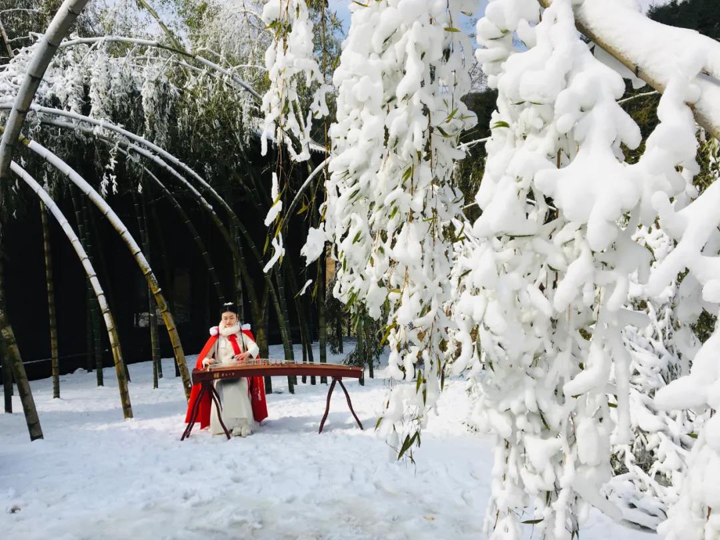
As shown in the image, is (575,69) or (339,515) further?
(339,515)

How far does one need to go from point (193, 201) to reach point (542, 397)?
11033 millimetres

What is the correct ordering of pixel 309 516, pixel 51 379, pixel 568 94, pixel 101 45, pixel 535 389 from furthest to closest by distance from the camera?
pixel 51 379
pixel 101 45
pixel 309 516
pixel 535 389
pixel 568 94

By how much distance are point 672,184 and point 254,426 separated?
572 centimetres

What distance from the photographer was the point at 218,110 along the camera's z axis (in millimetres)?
7621

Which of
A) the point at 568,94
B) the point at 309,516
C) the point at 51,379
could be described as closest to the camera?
the point at 568,94

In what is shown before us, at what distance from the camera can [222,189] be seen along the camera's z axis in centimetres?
987

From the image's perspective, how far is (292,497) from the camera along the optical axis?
4117mm

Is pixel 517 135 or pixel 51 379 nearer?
pixel 517 135

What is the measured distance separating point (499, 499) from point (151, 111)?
264 inches

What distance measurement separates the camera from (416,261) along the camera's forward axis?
4.99ft

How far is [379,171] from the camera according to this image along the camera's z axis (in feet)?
5.22

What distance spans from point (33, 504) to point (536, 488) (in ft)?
12.3

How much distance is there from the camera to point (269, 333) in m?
14.2

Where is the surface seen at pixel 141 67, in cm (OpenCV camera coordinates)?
(-251, -233, 692)

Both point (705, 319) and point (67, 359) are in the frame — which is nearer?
point (705, 319)

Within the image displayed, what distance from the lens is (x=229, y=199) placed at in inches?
389

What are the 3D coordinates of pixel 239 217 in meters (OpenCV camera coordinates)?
(-2.55, -1.12, 12.79)

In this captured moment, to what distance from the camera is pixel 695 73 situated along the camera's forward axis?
1.02 m

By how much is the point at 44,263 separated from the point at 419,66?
32.1 ft

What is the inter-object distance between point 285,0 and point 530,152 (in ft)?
3.46

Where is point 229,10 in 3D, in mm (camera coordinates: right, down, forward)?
(-1933, -3832, 8906)

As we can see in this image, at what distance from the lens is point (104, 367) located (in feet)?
34.4
